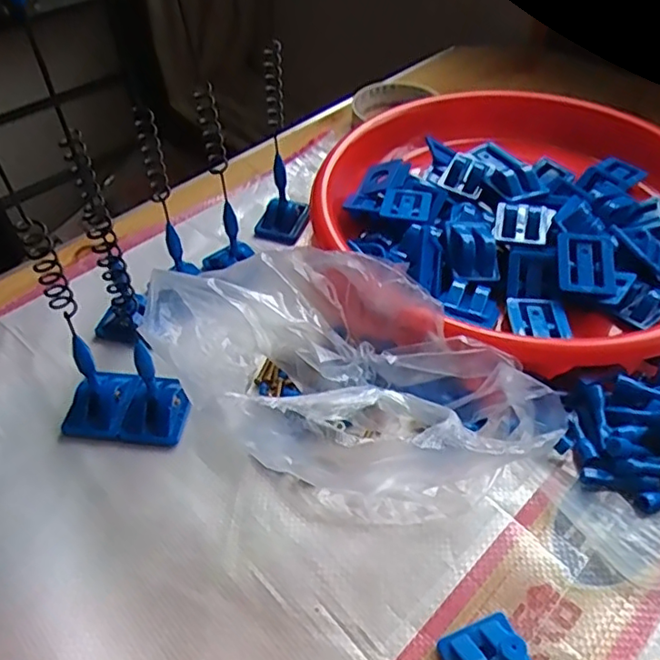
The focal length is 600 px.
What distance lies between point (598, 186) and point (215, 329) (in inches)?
12.44

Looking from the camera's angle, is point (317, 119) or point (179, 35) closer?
point (317, 119)

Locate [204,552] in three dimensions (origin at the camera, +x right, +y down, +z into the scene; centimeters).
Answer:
(-6.3, 11.1, 29.8)

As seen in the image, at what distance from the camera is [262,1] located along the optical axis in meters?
1.089

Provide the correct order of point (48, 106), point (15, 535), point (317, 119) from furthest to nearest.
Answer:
point (48, 106), point (317, 119), point (15, 535)

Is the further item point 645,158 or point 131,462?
point 645,158

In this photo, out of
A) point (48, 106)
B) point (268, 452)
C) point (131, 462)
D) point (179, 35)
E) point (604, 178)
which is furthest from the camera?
point (48, 106)

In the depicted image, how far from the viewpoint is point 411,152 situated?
509mm

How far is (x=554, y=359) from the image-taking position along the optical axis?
353 mm

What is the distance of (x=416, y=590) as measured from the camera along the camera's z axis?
28.4cm

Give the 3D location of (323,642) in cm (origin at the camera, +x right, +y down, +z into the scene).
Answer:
(-0.3, 14.0, 26.8)

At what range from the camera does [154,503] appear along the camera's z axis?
315 millimetres

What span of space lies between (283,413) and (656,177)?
15.56 inches

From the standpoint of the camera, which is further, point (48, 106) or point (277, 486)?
point (48, 106)

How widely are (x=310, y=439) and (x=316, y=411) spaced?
0.022m

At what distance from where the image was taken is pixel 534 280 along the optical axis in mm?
403

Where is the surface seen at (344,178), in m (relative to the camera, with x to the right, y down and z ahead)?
(0.011, -0.121, 0.478)

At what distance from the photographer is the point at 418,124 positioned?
1.635ft

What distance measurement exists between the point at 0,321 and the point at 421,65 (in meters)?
0.528

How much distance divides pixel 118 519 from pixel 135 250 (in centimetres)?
22.1

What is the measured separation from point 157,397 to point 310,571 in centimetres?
12.7

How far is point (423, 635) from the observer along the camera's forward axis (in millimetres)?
270

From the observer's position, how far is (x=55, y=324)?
386mm
